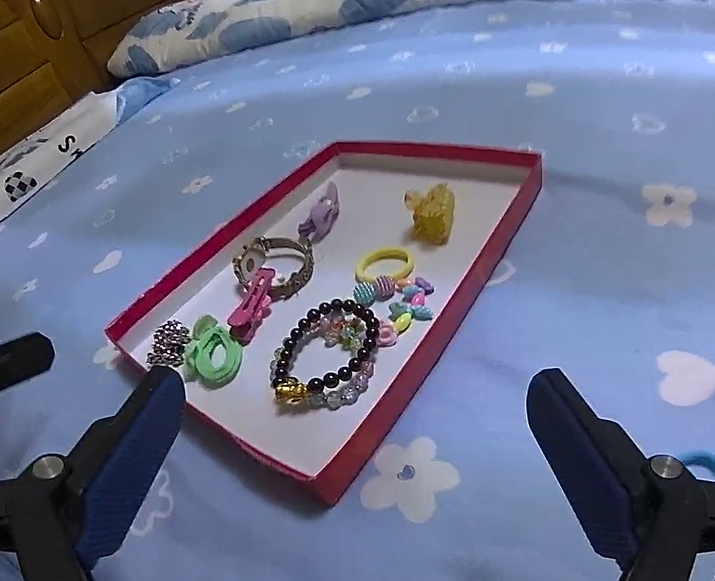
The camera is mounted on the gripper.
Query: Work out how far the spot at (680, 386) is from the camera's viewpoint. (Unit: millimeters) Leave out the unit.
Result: 180
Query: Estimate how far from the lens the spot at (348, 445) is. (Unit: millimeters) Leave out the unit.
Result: 190
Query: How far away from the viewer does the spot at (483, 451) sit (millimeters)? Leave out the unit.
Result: 194
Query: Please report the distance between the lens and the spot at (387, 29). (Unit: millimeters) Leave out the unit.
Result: 840
